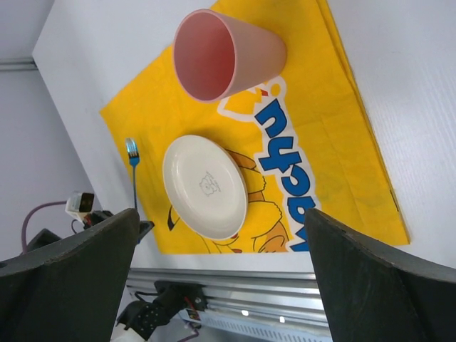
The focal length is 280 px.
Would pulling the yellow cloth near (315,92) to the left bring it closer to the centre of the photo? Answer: yes
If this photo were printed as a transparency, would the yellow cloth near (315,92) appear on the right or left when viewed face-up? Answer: right
